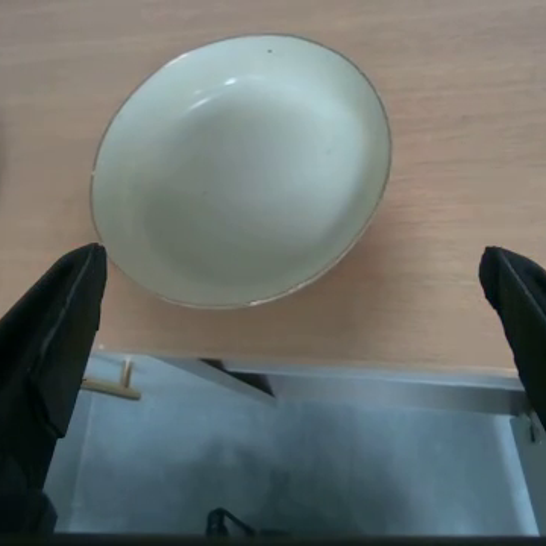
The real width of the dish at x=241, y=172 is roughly 14.2 cm.
